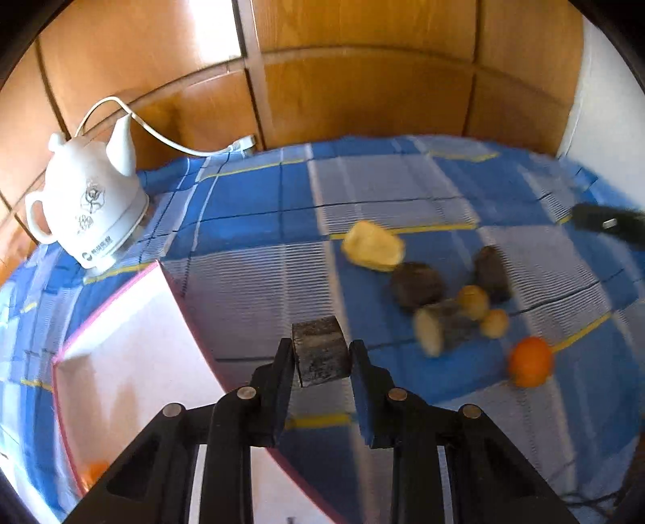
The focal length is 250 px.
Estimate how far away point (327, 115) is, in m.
0.337
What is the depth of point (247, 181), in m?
0.294
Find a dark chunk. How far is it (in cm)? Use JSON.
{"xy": [415, 284], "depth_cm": 17.1}
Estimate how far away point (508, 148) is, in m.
0.355
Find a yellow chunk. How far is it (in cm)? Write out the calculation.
Pixel: (370, 246)
Opposite edges: (346, 234), (400, 262)
Apparent size = sqrt((400 - 346)^2 + (262 - 234)^2) = 61 px
Actual size: about 4.7 cm
Depth = focal length * actual size / apparent size = 250 * 4.7 / 61 = 19.3 cm
